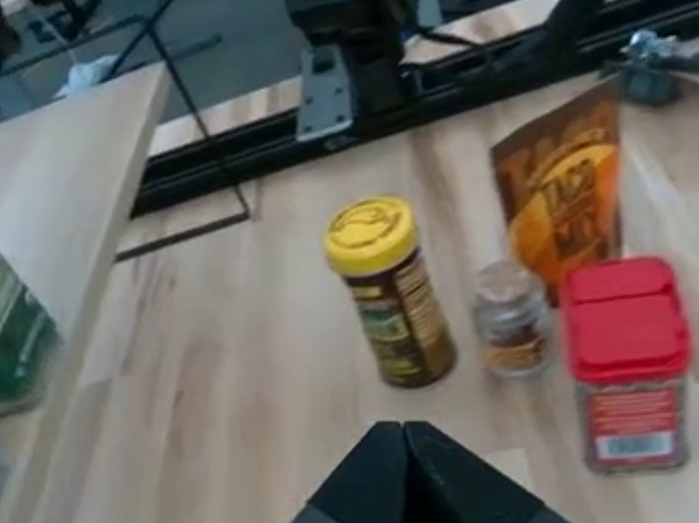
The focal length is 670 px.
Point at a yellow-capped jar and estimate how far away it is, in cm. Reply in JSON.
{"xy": [374, 258], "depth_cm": 32.6}
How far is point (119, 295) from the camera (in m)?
0.575
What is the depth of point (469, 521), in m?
0.071
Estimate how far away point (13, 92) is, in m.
2.530
